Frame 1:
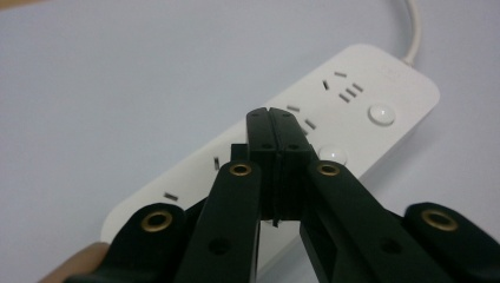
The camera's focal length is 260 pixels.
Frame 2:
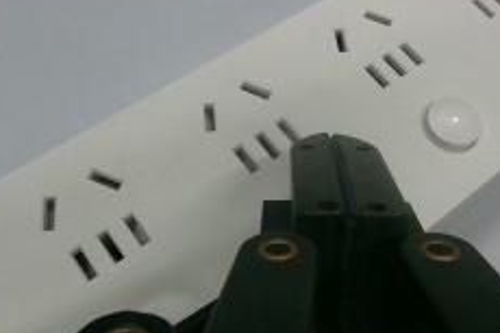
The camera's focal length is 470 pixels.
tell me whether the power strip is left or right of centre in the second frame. Left
